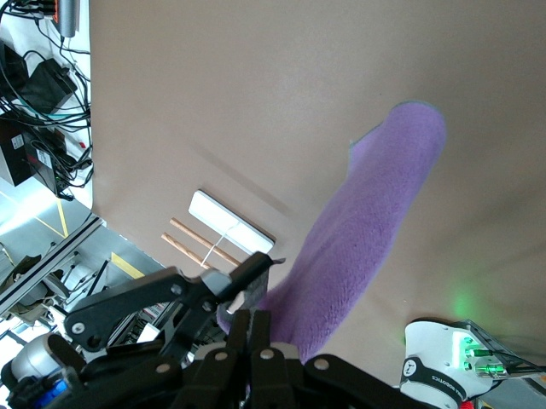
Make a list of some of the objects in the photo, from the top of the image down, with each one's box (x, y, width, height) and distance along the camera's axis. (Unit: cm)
black power adapter: [20, 59, 58, 55], 86.2 cm
wooden stick: [170, 217, 71, 50], 82.5 cm
wooden stick: [161, 233, 51, 36], 85.2 cm

